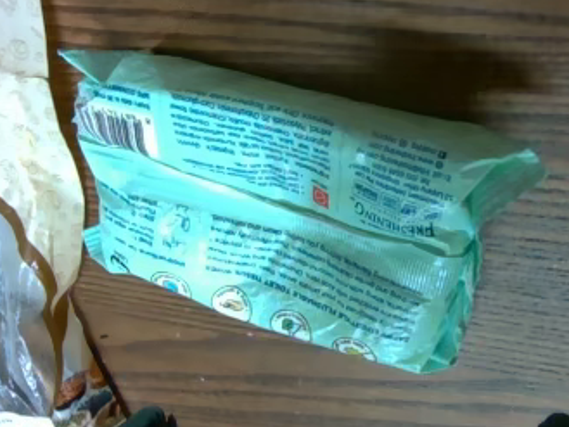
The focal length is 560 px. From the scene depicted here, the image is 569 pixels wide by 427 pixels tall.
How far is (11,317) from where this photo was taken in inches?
8.69

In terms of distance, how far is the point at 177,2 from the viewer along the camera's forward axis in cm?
15.2

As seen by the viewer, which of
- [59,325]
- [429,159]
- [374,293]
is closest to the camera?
[429,159]

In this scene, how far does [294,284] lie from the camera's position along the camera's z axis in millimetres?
153

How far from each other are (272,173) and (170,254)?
4.2cm

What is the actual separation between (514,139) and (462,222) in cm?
3.0

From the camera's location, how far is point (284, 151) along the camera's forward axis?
0.13 metres

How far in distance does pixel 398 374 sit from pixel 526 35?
11.8 centimetres

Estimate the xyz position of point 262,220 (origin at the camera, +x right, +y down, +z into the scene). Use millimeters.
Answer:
(-5, 2, 150)

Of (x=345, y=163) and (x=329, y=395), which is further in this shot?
(x=329, y=395)

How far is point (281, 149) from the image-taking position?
0.13 metres

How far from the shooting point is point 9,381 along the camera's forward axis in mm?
235

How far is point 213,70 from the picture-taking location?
0.15 m

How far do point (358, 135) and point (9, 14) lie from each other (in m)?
0.11

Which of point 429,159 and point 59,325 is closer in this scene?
point 429,159

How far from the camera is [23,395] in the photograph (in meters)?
0.24

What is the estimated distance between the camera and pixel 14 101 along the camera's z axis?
18.2cm

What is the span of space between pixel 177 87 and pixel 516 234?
95 millimetres

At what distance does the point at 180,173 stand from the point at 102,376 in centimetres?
14.6

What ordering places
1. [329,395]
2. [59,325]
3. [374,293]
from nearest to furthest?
[374,293] → [329,395] → [59,325]

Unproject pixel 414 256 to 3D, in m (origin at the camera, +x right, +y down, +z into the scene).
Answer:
(0.031, 0.010, 0.130)

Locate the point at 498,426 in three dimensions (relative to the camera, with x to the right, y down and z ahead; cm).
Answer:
(7.4, 7.3, 18.2)

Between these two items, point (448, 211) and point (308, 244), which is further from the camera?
point (308, 244)
